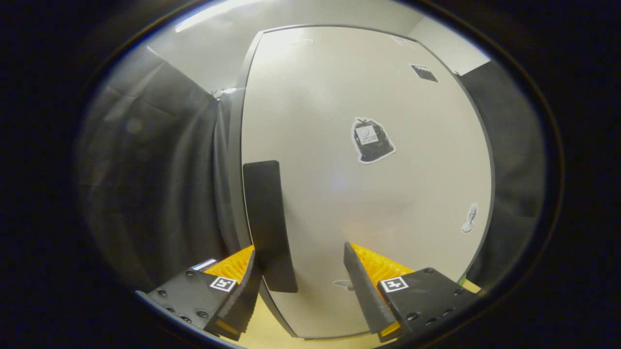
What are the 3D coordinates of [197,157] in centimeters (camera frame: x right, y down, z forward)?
(-55.9, -12.8, 59.7)

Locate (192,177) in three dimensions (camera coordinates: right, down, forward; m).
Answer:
(-0.552, -0.019, 0.561)

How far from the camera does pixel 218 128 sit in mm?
711

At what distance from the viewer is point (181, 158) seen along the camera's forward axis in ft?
1.649

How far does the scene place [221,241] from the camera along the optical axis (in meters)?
0.654

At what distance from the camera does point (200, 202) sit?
1.923 ft

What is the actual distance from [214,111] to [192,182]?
1.629 feet

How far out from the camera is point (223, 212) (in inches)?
25.97

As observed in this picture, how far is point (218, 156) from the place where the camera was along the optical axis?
69.3cm

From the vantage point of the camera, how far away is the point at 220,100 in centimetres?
72.5

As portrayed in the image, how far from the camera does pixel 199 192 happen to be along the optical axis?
0.590 metres

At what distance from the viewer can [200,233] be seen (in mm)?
542

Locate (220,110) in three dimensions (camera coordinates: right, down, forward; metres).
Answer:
(-0.549, -0.470, 0.718)
